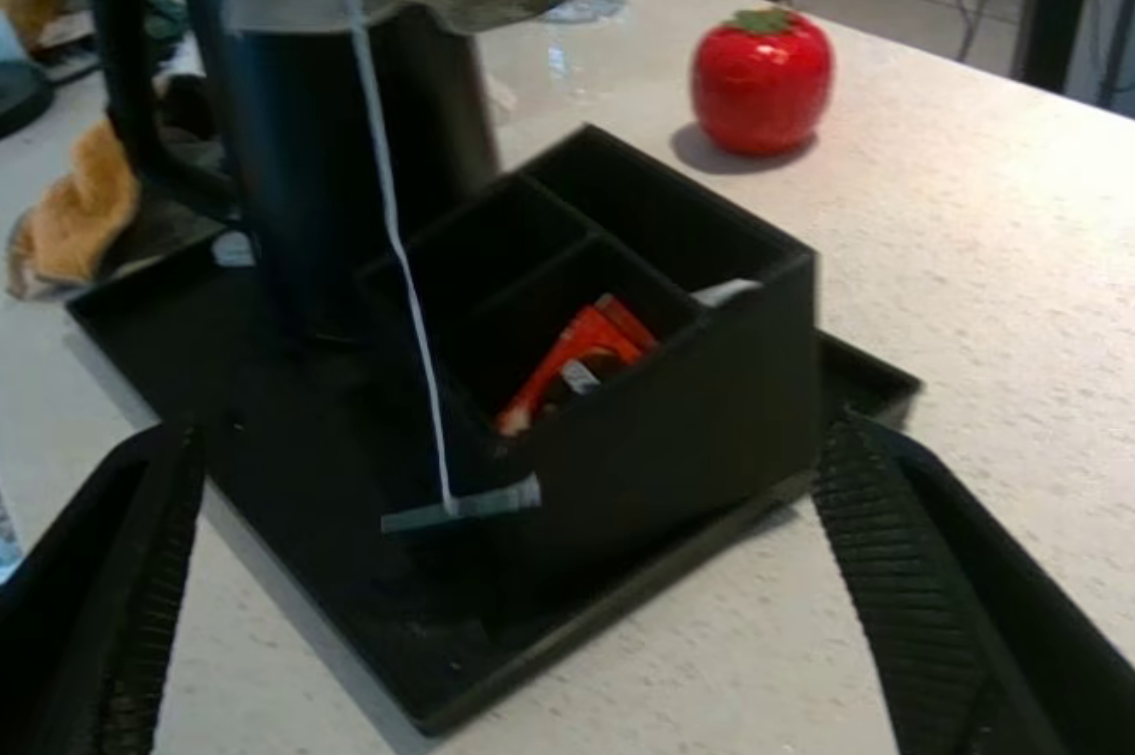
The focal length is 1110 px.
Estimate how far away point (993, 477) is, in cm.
41.1
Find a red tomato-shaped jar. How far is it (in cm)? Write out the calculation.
Location: (763, 67)
Edge pixels: (762, 11), (762, 156)
Size in the image = 156 - 11 = 145 px
Actual size ~ 7.4 cm
Distance = focal length * actual size / size in the image = 1110 * 7.4 / 145 = 56.6 cm
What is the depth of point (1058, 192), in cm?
53.9
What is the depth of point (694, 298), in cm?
39.1
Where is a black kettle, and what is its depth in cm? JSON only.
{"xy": [293, 192], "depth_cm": 49.2}
